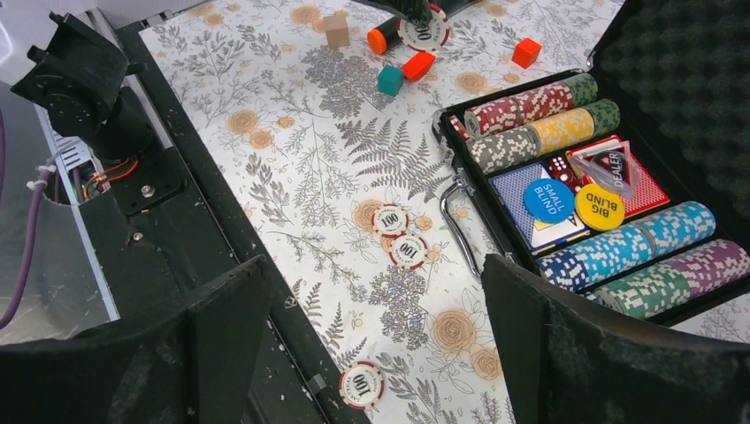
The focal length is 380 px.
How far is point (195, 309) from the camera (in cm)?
9.1
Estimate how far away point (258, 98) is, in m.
0.506
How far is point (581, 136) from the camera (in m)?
0.420
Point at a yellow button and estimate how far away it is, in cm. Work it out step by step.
Pixel: (600, 208)
Edges: (576, 197), (622, 220)
Apparent span = √((622 − 576)² + (220 − 197)²) = 51 px
Physical span ≈ 5.0 cm
Distance = focal length × physical span / apparent span = 380 × 5.0 / 51 = 37.3 cm
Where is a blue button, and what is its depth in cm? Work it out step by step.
Pixel: (547, 194)
Edges: (524, 200), (574, 200)
Apparent span = 574 − 524 = 50 px
Physical span ≈ 5.0 cm
Distance = focal length × physical span / apparent span = 380 × 5.0 / 50 = 38.0 cm
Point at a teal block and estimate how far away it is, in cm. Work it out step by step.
Pixel: (392, 74)
Edges: (386, 94), (395, 67)
Apparent span = √((395 − 386)² + (94 − 67)²) = 28 px
Physical span ≈ 3.5 cm
Distance = focal length × physical span / apparent span = 380 × 3.5 / 28 = 47.5 cm
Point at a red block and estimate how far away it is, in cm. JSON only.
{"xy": [527, 49], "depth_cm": 50.3}
